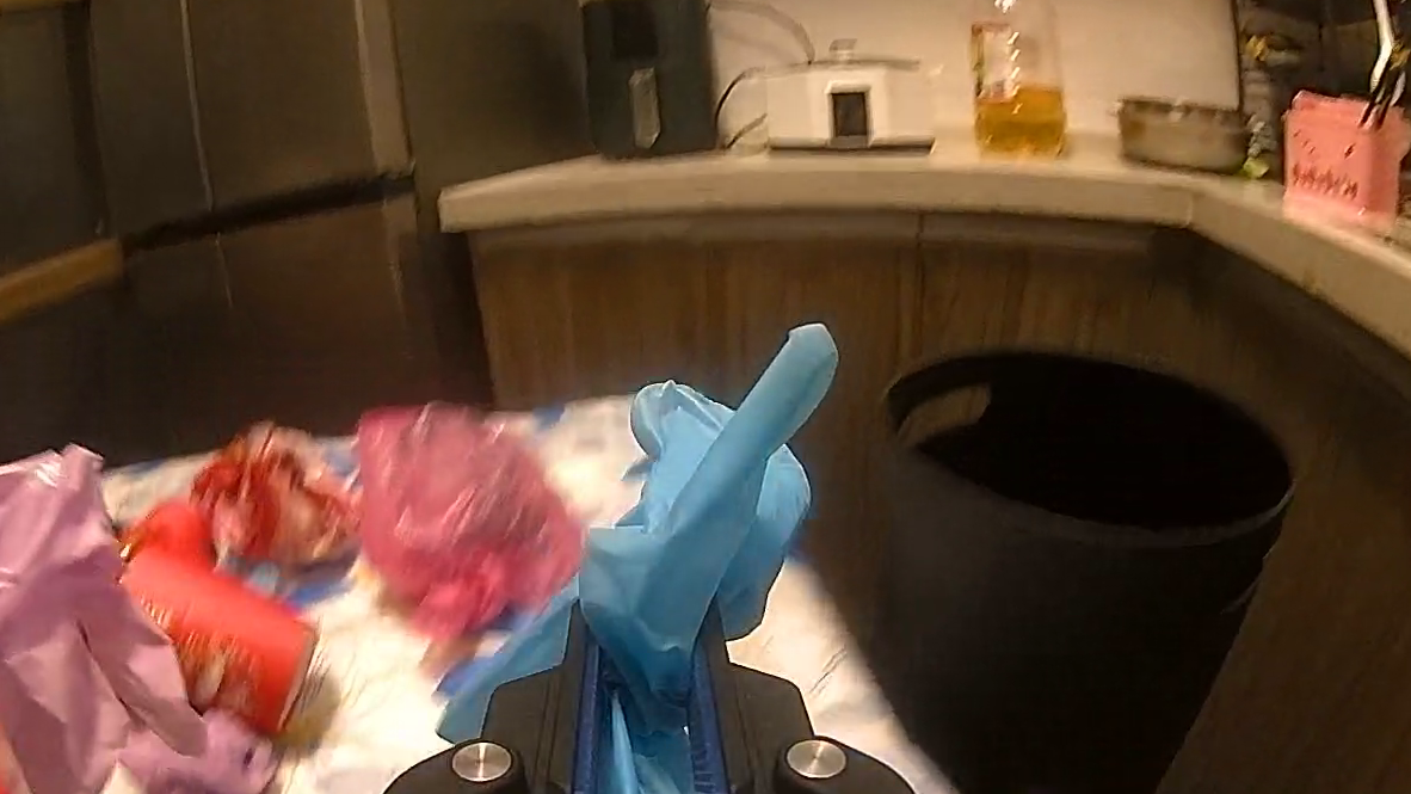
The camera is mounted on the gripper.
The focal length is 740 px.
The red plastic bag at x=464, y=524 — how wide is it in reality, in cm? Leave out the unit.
9.4

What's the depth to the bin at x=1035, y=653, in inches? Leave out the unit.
10.4

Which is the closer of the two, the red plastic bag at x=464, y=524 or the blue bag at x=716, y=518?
blue bag

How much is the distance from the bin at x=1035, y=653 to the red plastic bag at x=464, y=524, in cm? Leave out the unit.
25.4

